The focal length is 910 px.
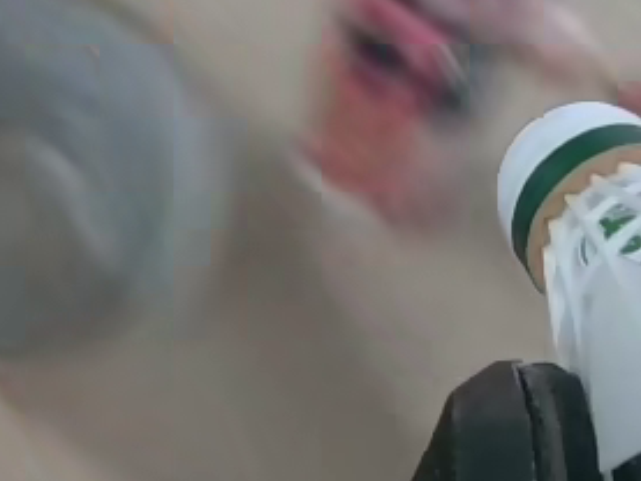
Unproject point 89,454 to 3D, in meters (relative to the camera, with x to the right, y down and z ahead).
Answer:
(-0.064, 0.060, 0.263)

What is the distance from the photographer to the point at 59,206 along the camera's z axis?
32.4cm

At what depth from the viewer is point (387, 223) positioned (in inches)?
13.95

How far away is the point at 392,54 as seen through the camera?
31.8 centimetres

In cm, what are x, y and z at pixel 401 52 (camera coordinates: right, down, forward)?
(2.8, -6.4, 31.6)

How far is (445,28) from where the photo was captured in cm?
30.5

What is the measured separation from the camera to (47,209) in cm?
32.2

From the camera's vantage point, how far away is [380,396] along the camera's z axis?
29.7cm

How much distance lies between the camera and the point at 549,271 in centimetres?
9.9

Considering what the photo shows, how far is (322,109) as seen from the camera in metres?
0.36

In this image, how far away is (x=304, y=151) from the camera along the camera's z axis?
371mm

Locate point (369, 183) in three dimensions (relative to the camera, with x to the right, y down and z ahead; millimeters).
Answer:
(20, -22, 361)
